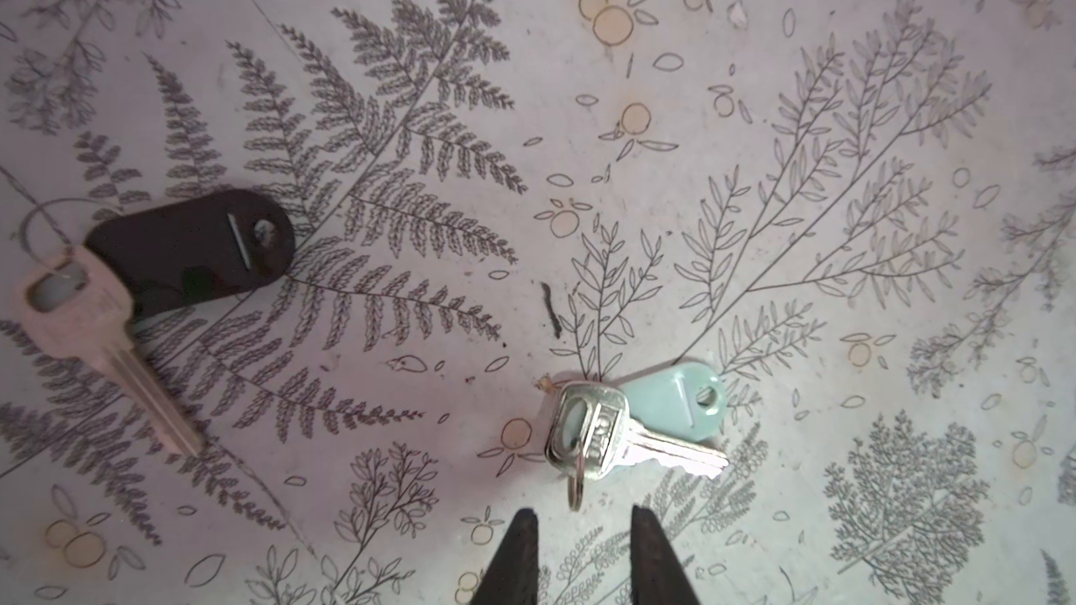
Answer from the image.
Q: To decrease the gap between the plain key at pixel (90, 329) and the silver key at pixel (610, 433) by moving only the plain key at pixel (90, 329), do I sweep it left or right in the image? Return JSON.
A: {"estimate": "right"}
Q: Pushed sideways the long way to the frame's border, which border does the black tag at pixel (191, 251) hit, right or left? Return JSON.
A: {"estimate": "right"}
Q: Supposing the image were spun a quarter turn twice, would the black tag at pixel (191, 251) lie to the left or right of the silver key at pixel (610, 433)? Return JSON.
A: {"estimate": "right"}
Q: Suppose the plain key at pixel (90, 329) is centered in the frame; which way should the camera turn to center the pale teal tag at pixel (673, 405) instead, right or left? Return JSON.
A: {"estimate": "right"}
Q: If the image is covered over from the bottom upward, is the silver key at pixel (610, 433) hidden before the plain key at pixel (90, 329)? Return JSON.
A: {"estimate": "yes"}
